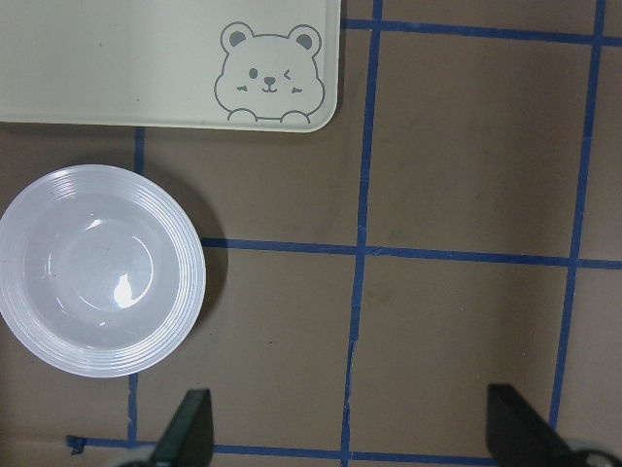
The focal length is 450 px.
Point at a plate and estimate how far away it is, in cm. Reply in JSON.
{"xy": [99, 270], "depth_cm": 49.1}
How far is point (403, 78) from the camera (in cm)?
47.9
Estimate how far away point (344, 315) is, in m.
0.51
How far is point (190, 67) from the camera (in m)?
0.47
